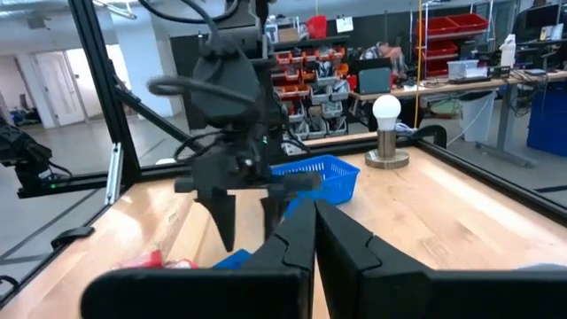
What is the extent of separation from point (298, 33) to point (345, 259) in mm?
2350

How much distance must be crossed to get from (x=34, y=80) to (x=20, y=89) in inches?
9.61

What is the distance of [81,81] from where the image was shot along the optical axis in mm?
4404

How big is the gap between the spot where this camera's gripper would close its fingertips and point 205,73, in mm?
203

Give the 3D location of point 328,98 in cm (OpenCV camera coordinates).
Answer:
(32.4, -46.4, 215.4)

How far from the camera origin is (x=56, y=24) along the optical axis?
4.11 metres

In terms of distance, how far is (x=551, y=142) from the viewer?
2437mm

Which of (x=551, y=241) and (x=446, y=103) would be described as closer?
(x=551, y=241)

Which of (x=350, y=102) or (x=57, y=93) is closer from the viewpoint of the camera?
(x=350, y=102)

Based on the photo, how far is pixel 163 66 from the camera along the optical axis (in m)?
4.47

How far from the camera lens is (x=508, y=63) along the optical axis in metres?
2.28

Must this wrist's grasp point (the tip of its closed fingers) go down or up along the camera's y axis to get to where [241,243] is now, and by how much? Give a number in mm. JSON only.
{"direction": "down", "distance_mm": 104}

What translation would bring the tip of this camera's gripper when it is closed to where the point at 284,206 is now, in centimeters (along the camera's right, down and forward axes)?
(-1.1, 3.4, 21.8)

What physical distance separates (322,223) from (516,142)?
138.61 inches

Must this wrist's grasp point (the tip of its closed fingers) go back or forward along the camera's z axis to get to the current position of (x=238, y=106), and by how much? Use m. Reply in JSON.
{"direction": "forward", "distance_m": 0.149}

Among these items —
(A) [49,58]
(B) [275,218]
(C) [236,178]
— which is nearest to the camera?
(C) [236,178]

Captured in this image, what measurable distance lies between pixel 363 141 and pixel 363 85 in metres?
1.50

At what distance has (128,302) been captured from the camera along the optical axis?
0.04 meters

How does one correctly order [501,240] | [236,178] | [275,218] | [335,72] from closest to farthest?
[236,178], [275,218], [501,240], [335,72]

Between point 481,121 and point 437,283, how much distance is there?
3.31 meters

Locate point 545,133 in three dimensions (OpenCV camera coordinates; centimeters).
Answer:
(225.5, -23.8, 247.3)

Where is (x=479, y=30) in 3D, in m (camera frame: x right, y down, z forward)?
(2.290, -1.532, 3.354)

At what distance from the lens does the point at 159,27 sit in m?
4.32

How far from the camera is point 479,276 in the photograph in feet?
0.11

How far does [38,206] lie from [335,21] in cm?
386.8

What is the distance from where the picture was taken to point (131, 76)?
14.801 feet

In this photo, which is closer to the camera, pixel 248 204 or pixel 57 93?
pixel 248 204
